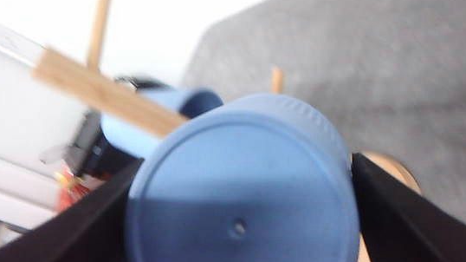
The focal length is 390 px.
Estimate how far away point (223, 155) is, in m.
0.094
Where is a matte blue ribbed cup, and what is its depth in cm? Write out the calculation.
Position in the image: (242, 199)
Edge pixels: (131, 189), (352, 189)
Span in the image = 352 − 131 = 221 px
Physical span ≈ 5.3 cm
Depth = focal length × physical span / span in the image = 390 × 5.3 / 221 = 9.4 cm
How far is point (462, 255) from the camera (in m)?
0.073
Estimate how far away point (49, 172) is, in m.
2.038
